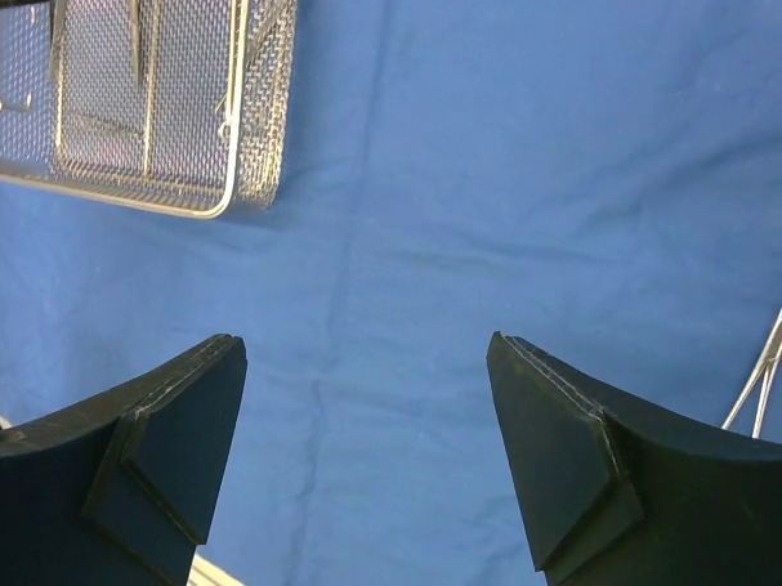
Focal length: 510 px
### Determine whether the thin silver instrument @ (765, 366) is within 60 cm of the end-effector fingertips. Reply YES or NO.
YES

